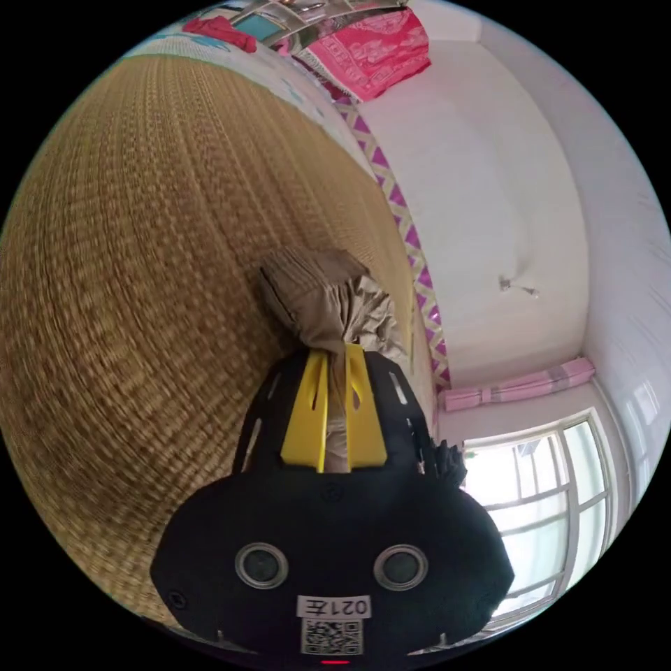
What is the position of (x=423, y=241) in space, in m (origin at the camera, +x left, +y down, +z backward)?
(-1.076, -1.246, -2.124)

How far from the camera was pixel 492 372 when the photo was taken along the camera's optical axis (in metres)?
2.749

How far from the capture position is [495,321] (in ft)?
7.652

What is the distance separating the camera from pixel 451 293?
2.396 m

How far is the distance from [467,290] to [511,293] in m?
0.690

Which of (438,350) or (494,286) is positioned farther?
(438,350)

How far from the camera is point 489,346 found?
8.438 ft

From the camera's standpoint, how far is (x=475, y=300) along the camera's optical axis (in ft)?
7.595

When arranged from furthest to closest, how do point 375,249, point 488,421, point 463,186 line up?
point 488,421, point 463,186, point 375,249

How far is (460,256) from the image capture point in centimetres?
206.8

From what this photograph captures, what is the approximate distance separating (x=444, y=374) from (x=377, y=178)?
313.3 cm

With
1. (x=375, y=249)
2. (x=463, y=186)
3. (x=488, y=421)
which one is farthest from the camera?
(x=488, y=421)

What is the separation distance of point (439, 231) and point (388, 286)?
1.788 m

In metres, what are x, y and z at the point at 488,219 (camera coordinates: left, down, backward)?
(-1.817, -1.476, -1.667)

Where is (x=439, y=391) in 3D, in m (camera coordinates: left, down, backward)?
(-1.907, 0.918, -3.300)

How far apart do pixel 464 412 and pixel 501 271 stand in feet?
7.370

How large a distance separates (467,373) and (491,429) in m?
1.045

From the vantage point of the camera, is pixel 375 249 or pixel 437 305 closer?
pixel 375 249

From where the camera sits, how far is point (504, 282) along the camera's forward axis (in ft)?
6.579

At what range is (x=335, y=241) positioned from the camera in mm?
509

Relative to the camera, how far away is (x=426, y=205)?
6.079ft

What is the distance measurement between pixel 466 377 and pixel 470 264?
1.947m

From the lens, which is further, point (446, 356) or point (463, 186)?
point (446, 356)
